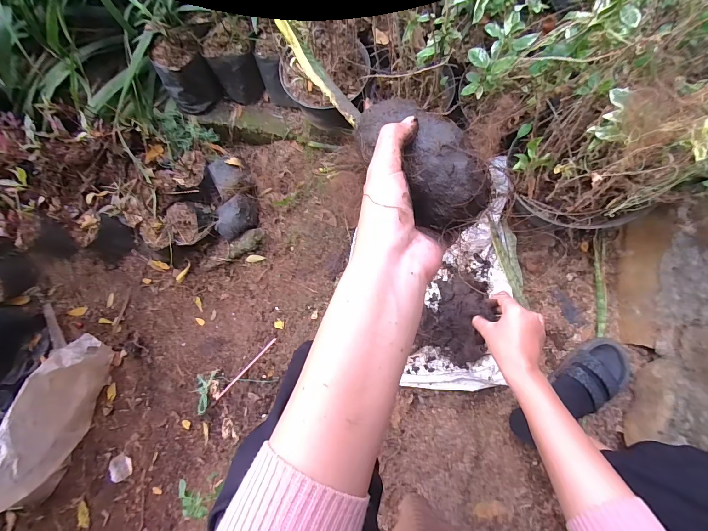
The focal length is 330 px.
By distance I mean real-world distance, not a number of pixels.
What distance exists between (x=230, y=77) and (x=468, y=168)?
828 mm

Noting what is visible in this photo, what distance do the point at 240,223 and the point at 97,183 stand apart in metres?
0.497

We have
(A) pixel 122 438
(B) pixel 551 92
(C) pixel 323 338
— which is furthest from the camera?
(A) pixel 122 438

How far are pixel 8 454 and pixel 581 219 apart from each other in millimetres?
1343

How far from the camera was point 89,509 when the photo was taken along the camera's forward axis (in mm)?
923

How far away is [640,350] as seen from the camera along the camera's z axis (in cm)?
65.3

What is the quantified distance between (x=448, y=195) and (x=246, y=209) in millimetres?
757

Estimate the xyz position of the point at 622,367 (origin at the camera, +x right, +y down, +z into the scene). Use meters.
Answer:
(0.516, 0.196, 0.634)

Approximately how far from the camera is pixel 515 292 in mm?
700

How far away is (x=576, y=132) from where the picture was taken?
507mm

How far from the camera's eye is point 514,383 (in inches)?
16.40

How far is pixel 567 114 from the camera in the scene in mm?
507

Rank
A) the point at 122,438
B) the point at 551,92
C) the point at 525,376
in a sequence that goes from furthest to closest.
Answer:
the point at 122,438 → the point at 551,92 → the point at 525,376

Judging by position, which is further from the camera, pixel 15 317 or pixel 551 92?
pixel 15 317

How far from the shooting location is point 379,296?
0.189 m

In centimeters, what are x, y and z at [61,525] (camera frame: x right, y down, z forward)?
(-83.0, 73.8, 93.6)

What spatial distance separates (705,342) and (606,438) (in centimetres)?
27.4

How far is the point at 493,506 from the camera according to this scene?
2.100ft

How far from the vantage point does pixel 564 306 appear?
704 mm

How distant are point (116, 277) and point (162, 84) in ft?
1.946

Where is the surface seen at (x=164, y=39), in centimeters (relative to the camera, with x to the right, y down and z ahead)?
(-44.2, -52.9, 77.0)

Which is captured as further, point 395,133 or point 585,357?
point 585,357

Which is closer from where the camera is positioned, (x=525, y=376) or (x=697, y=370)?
(x=525, y=376)
